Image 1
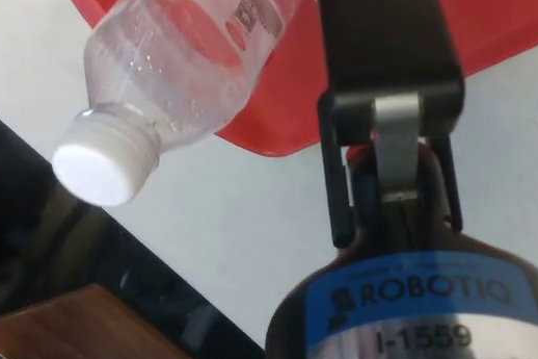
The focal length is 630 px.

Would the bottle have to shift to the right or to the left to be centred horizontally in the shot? Right
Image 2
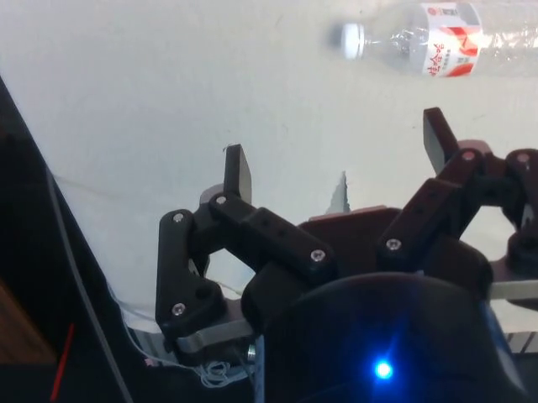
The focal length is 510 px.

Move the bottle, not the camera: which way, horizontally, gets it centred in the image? Left
